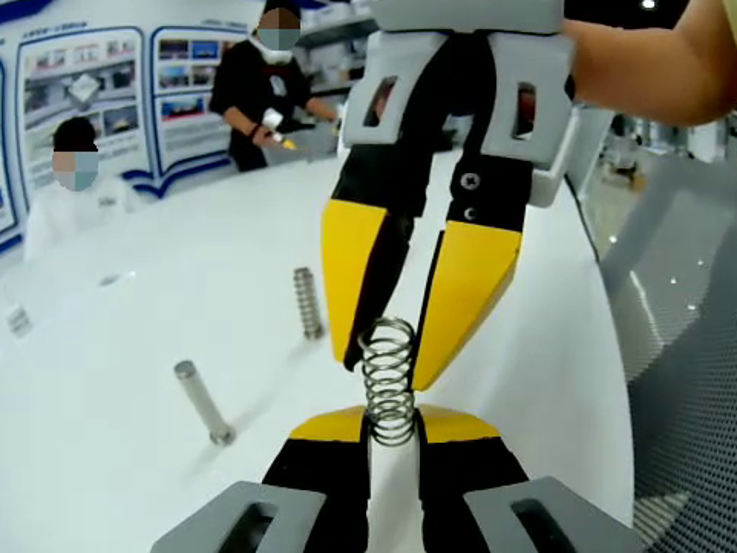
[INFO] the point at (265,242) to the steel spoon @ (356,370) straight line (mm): not found
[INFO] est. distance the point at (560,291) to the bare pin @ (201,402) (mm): 315
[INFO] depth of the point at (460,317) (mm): 79
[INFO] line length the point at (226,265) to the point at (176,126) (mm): 2180
